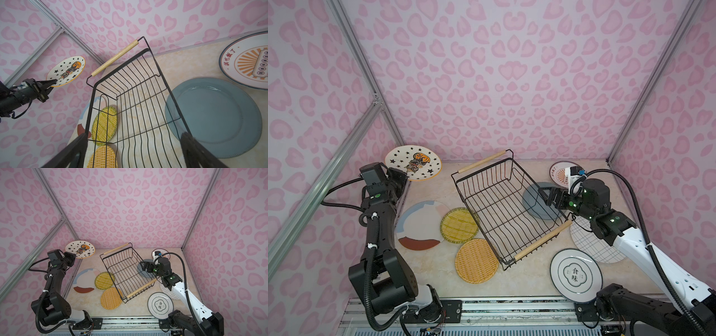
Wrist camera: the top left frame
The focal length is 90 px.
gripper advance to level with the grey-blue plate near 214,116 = 14 cm
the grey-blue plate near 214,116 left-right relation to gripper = right
